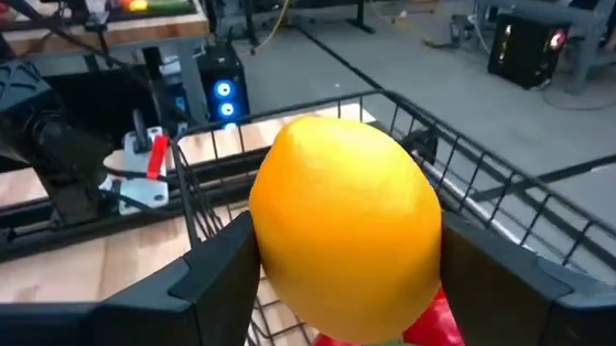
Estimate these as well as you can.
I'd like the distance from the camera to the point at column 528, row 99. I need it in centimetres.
about 250.9 centimetres
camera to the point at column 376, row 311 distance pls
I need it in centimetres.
about 9.1 centimetres
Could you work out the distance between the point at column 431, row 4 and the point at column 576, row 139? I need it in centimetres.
about 340.4 centimetres
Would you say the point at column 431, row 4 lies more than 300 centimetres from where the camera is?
yes
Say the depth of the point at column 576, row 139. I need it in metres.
about 2.038 metres
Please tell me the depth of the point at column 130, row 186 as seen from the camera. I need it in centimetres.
about 40.1 centimetres
